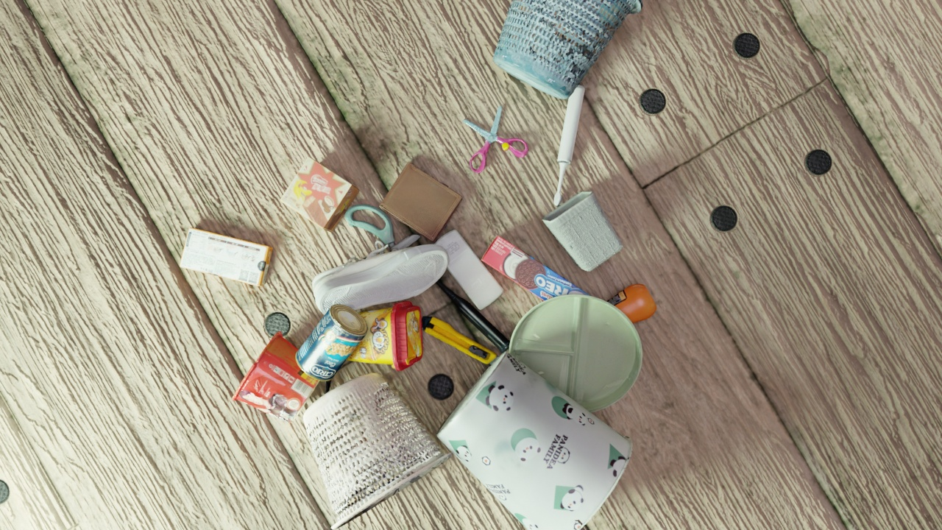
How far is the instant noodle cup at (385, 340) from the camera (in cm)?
118.5
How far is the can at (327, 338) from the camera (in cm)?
112.0
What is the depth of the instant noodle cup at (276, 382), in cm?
117.3
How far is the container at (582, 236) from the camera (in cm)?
118.5
